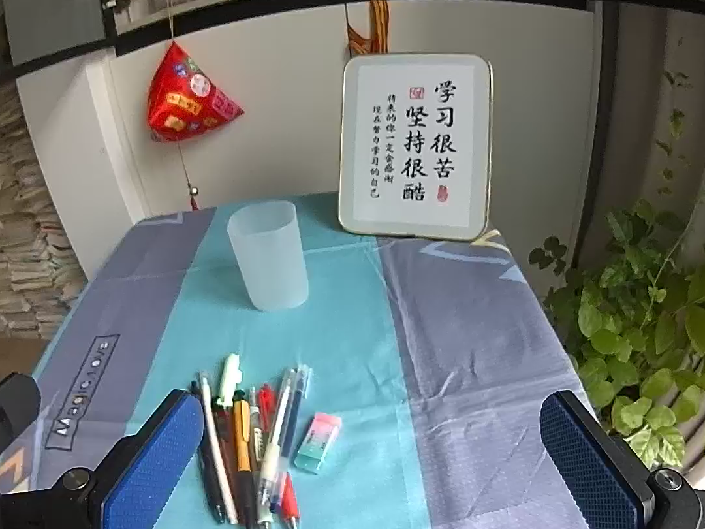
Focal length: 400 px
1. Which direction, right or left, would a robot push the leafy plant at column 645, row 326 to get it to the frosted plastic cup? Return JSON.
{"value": "left"}
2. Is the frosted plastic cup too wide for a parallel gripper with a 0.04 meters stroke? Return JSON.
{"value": true}
